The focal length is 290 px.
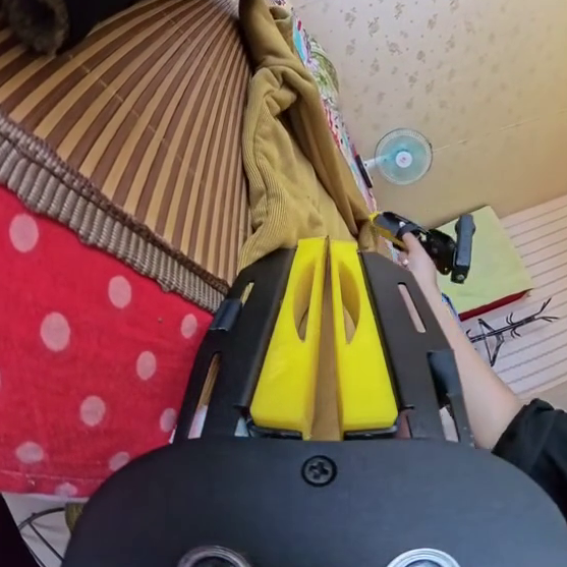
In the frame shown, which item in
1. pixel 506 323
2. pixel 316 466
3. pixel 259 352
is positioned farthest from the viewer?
pixel 506 323

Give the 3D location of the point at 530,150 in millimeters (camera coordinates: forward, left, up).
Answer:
(1792, -2263, 1190)

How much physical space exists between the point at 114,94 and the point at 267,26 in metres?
0.236

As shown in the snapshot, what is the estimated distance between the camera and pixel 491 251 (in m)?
2.306

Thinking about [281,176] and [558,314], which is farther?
[558,314]

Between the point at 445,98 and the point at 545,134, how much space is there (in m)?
1.216

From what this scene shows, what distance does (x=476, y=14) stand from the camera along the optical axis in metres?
0.971

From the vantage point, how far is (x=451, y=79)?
1.403m

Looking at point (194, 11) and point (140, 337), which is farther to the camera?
point (194, 11)

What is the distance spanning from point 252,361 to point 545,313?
322.3cm

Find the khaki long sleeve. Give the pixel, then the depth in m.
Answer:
(287,155), 0.214 m

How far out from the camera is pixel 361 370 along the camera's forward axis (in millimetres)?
73

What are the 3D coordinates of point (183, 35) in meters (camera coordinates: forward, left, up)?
(0.147, 0.079, 0.167)

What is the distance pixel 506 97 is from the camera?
1.425m

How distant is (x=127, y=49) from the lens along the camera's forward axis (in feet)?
0.321

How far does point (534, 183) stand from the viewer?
2.127m

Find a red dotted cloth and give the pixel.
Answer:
[22, 298]

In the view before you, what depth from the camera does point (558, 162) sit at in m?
1.844

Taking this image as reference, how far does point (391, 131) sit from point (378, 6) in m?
0.821
